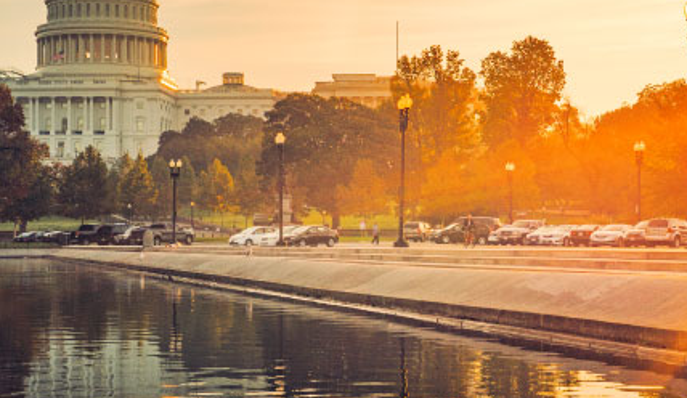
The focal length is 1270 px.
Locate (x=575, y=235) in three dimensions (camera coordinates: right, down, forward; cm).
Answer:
(1373, 214, 7479)

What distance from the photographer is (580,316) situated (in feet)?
70.0

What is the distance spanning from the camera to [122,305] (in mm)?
31256

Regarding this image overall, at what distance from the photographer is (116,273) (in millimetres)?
52740

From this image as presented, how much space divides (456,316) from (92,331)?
6886 millimetres

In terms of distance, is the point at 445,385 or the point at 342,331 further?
the point at 342,331

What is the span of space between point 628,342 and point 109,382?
26.2 ft

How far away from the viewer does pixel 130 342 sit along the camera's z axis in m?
21.1

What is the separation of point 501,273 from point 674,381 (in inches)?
488

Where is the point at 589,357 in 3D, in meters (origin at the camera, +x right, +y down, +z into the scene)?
(3.56, 2.29, 18.30)

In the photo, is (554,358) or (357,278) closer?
(554,358)

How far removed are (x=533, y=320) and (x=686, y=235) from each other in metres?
47.1

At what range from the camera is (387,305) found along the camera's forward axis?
28288 millimetres

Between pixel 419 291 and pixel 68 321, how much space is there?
788 cm

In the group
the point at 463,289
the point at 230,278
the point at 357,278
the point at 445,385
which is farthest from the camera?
the point at 230,278

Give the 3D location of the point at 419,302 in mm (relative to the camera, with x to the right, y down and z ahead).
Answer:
(1583, 2147, 26364)

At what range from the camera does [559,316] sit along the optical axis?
21.3 meters

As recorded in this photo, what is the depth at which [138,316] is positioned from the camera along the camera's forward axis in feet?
89.4

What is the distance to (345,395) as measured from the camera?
14.1 meters

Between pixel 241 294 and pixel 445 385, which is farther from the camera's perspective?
pixel 241 294

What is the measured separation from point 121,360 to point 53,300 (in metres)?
15.5

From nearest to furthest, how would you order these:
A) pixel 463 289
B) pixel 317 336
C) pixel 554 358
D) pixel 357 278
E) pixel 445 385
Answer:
pixel 445 385
pixel 554 358
pixel 317 336
pixel 463 289
pixel 357 278

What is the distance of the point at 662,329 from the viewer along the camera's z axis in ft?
60.0
